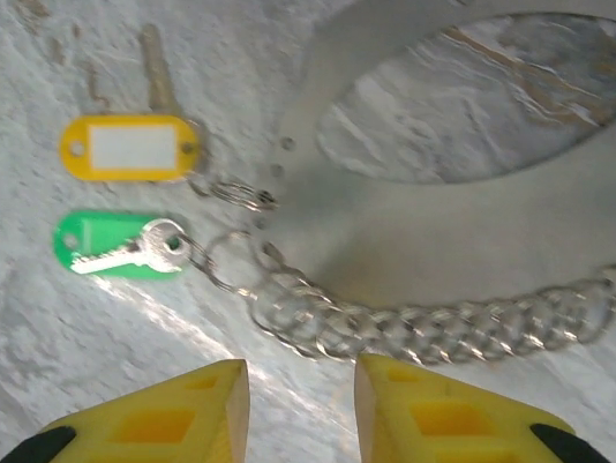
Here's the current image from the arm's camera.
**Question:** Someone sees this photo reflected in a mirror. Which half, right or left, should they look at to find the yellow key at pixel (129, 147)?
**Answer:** right

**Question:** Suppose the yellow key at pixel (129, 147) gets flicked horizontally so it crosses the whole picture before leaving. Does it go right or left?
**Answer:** right

